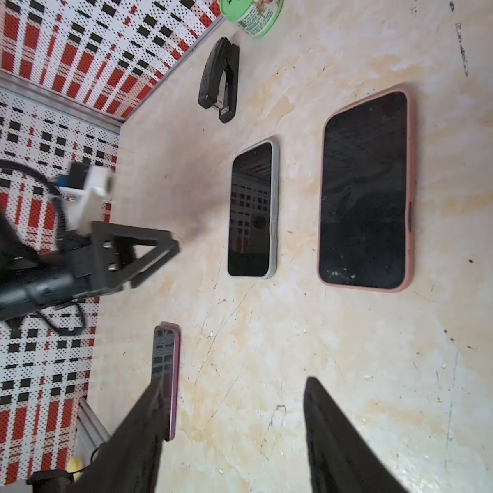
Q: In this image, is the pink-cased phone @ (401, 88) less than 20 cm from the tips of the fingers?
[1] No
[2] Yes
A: [1] No
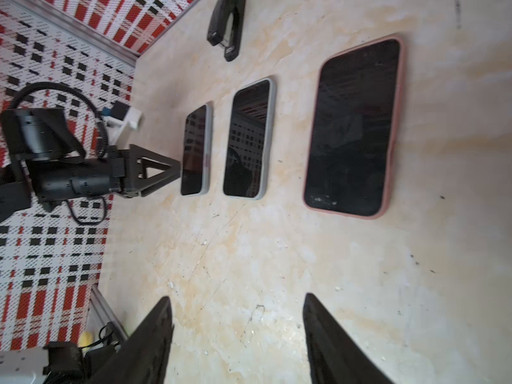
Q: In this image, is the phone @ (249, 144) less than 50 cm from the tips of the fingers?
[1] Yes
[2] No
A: [1] Yes
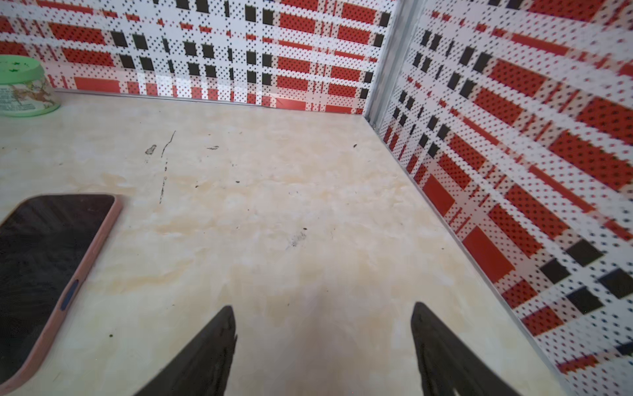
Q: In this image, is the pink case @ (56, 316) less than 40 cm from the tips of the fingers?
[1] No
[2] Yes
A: [2] Yes
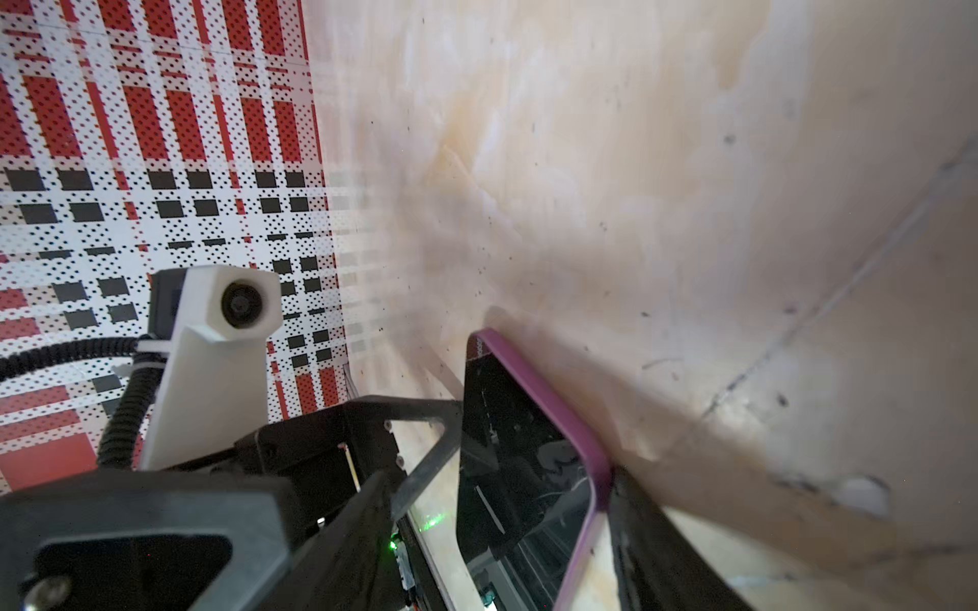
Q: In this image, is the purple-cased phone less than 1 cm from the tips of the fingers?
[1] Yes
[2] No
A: [2] No
